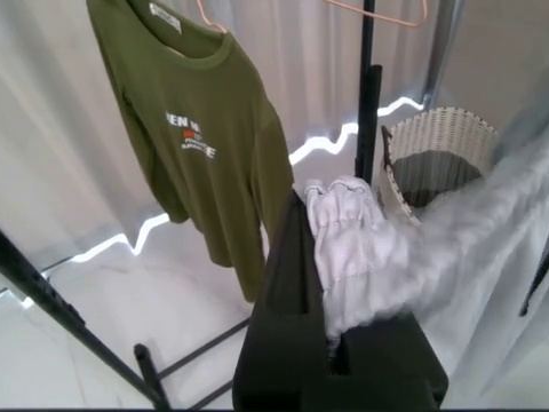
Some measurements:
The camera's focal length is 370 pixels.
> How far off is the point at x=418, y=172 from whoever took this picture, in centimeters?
I'd say 124 cm.
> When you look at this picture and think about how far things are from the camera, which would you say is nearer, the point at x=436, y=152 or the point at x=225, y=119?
It's the point at x=225, y=119.
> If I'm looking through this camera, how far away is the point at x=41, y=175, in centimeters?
113 cm from the camera.
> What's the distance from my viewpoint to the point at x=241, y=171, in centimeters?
I'd say 63 cm.
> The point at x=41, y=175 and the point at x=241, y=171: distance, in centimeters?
approx 81 cm
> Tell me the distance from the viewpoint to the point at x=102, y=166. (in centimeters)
I'd estimate 121 cm.
